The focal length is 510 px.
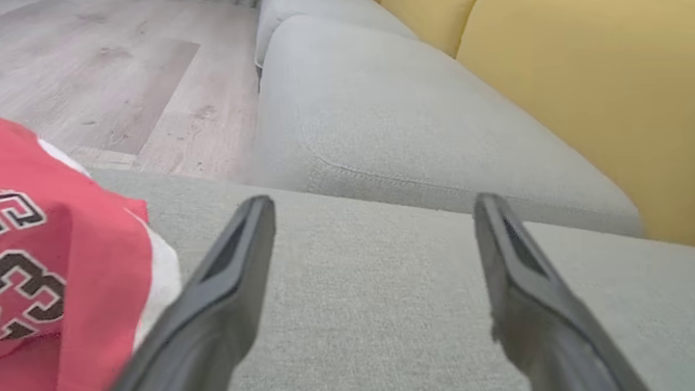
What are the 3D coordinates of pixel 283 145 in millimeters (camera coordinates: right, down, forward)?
(-91, -72, 730)

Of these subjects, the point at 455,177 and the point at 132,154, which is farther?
the point at 132,154

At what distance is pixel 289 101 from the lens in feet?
2.78

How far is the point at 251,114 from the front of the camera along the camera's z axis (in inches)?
64.42

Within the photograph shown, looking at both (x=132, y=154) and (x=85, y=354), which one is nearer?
(x=85, y=354)

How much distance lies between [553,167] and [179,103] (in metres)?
1.18

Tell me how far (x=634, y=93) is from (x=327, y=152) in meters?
0.60

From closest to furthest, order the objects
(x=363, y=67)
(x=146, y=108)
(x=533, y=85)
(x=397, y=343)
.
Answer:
(x=397, y=343) → (x=363, y=67) → (x=533, y=85) → (x=146, y=108)

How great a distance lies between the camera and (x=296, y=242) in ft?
1.19

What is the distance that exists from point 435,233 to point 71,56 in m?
1.68

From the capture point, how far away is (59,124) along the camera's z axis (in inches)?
49.67

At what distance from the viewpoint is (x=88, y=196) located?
0.631 ft

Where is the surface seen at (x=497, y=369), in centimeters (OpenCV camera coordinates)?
(8.5, 9.9, 29.0)

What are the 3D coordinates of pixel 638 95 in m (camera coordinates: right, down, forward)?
(0.515, -0.177, 0.864)

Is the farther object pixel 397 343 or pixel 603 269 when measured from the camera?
pixel 603 269

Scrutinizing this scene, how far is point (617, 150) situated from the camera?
88.7 centimetres

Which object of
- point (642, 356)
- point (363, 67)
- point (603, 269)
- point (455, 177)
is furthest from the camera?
point (363, 67)

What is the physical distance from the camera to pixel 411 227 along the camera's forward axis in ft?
1.40

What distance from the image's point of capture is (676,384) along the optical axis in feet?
1.03

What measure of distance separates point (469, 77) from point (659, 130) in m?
0.51

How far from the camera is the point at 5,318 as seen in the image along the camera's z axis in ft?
0.57

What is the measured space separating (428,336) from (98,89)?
147.7 cm

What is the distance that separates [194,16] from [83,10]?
60.4cm
